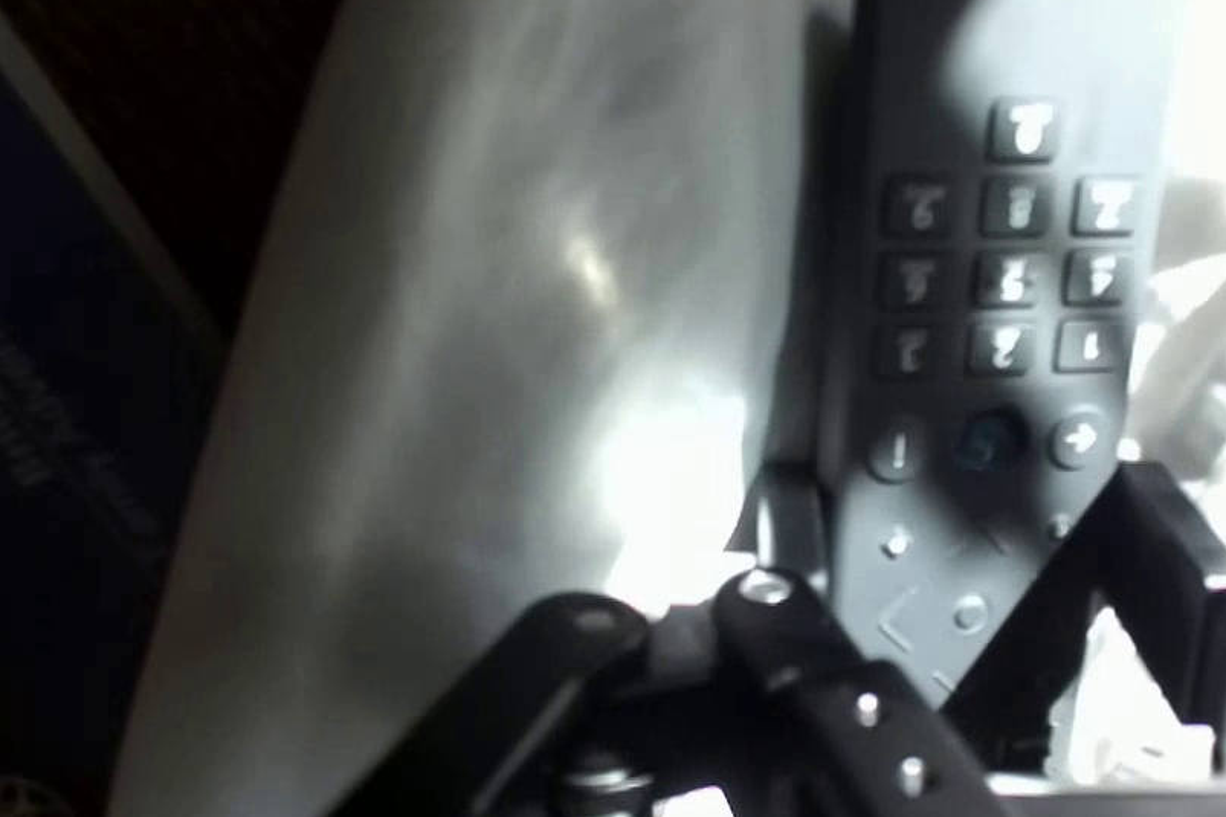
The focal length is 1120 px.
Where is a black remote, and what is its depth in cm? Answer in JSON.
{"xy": [1011, 34], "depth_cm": 13.7}
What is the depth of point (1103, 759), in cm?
18.1
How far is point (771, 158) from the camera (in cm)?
14.0
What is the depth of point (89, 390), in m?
0.15
